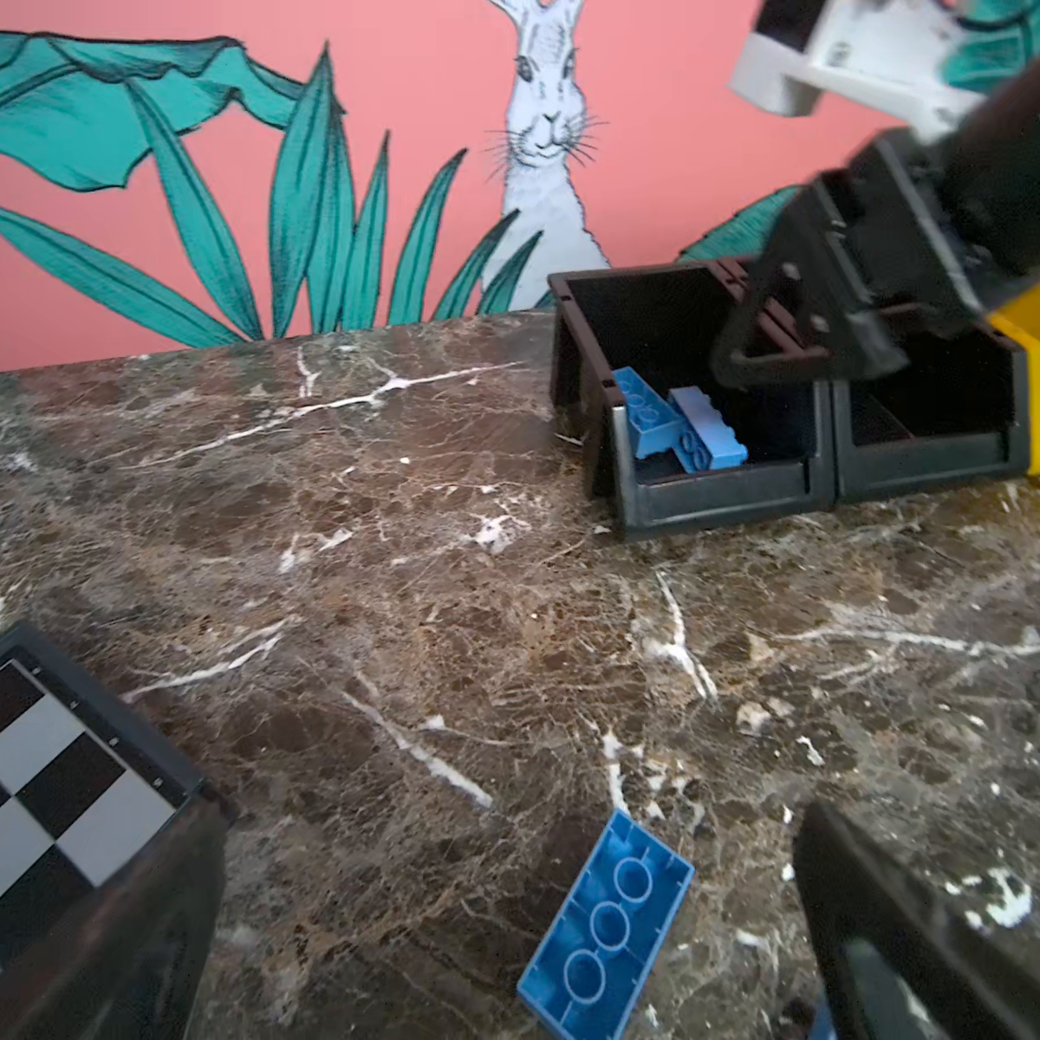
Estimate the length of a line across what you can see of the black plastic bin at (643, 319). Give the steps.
Real size: about 17.1 cm
Edges: (562, 409), (830, 388)
Size in the image = sqrt((830 - 562)^2 + (409 - 388)^2) = 269 px
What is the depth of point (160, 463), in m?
0.388
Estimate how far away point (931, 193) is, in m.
0.192
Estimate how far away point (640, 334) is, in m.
0.424
